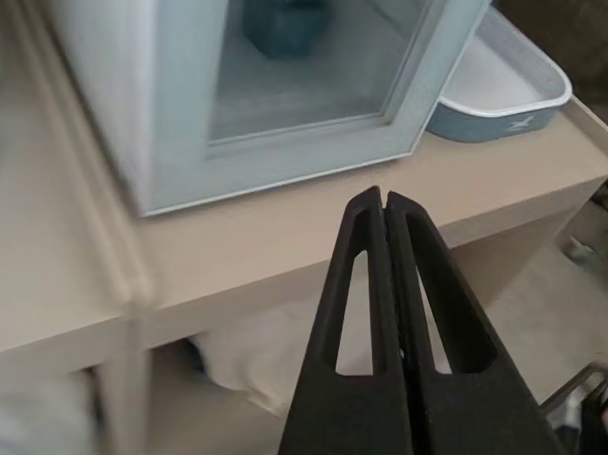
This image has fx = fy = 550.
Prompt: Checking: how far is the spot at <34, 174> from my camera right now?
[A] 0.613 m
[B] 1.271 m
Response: [A]

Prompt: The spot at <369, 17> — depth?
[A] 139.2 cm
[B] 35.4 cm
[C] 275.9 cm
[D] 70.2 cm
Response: [D]

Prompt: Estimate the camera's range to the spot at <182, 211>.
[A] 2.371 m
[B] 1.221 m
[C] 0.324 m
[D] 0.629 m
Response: [D]

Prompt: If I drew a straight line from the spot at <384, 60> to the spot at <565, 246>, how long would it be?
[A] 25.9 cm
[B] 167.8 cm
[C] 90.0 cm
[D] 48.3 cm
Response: [B]

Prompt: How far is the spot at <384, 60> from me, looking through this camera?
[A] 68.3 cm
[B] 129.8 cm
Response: [A]

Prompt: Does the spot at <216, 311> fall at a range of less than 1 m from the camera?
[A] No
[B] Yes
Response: [B]

